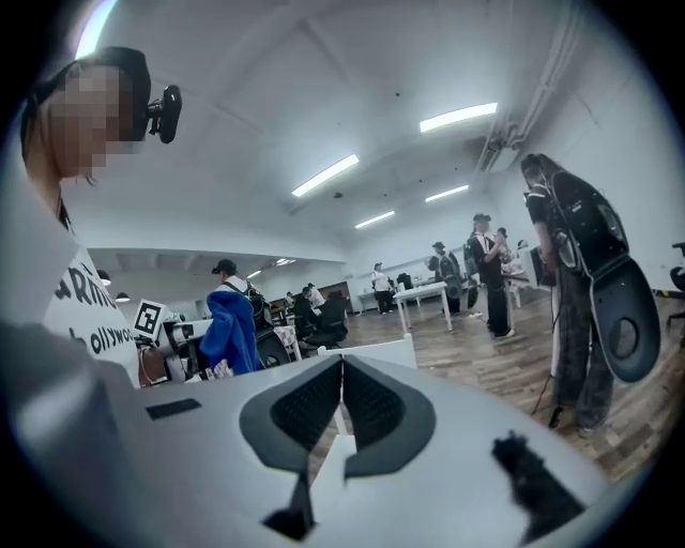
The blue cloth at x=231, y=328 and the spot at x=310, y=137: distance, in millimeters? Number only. 3281
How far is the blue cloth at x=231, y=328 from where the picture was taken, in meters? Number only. 0.234
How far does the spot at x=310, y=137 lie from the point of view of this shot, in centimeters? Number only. 229.9
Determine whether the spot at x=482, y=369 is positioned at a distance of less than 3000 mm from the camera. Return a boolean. true
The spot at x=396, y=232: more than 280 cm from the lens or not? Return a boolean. true
